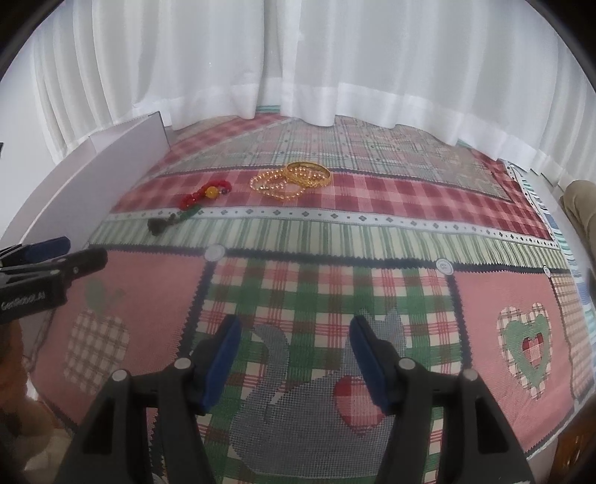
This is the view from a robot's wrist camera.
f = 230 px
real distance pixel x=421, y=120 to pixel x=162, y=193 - 23.4 in
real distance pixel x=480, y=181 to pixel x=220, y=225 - 18.7 in
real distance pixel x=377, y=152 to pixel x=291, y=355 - 14.1 in
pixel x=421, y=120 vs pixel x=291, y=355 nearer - pixel x=291, y=355
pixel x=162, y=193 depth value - 12.1 in
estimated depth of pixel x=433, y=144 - 15.8 in
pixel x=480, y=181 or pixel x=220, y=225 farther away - pixel x=480, y=181
